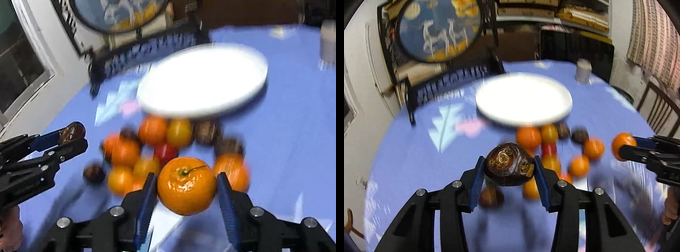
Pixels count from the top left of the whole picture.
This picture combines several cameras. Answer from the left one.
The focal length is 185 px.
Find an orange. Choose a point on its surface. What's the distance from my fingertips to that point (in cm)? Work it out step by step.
Where the fingertips would meet: at (187, 180), depth ≈ 12.9 cm
Orange: at (186, 185), depth ≈ 10.2 cm
Forward = object depth - fingertip depth = 10.2 - 12.9 = -2.7 cm
Right of the fingertips ≈ -0.1 cm
Down from the fingertips ≈ -0.4 cm
Straight-line distance = √(forward² + right² + down²) = √((-2.7)² + (-0.1)² + (-0.4)²) = 2.7 cm
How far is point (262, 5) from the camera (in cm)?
84.9
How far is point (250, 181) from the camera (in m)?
0.202
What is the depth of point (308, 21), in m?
0.730
